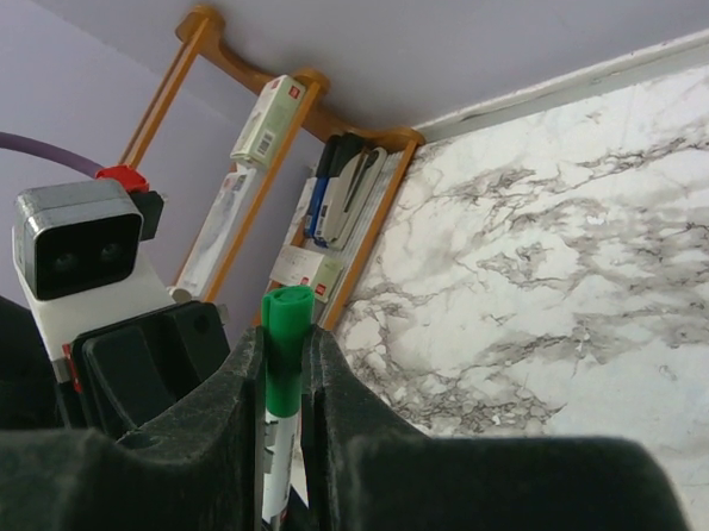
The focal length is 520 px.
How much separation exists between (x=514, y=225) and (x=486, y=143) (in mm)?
122

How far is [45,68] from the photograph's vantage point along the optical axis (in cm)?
66.2

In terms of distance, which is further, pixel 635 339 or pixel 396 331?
pixel 396 331

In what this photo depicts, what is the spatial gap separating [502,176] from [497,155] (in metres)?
0.030

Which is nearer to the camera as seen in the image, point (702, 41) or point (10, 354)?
point (10, 354)

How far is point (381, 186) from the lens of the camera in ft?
2.223

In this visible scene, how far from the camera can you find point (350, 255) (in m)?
0.661

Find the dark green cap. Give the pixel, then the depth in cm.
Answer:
[285, 345], 14.2 cm

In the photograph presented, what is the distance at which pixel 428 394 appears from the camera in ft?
1.588

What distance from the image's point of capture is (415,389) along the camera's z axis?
0.498 metres

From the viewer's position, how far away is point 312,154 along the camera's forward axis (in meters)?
0.828

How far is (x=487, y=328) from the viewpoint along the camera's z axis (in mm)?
467

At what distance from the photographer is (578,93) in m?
0.508

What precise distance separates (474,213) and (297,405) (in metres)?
0.425

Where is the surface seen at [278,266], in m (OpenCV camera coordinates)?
(-0.108, 0.001, 0.720)

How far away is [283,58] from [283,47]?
2.5cm

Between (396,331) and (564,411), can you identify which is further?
(396,331)

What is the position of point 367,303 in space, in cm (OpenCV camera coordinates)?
(1.4, 4.4, 60.7)
